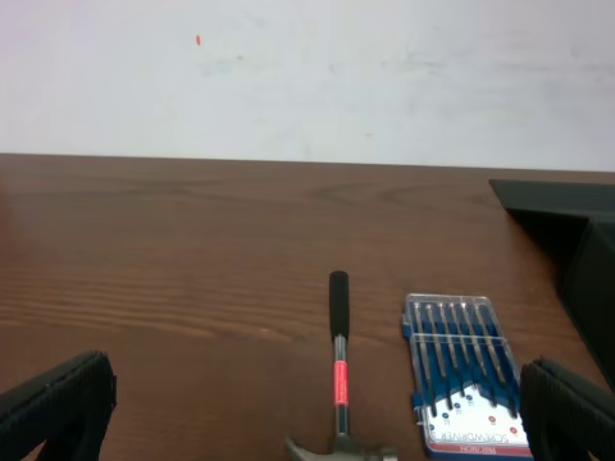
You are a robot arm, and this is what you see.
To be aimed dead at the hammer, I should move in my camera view down.
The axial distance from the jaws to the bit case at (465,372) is 14.5 centimeters.
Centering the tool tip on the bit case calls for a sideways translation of 10.2 centimeters to the right.
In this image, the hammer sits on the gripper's right.
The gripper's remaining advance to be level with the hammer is 9.2 centimeters.
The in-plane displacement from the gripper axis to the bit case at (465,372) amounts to 10.2 centimeters to the right and 14.2 centimeters down.
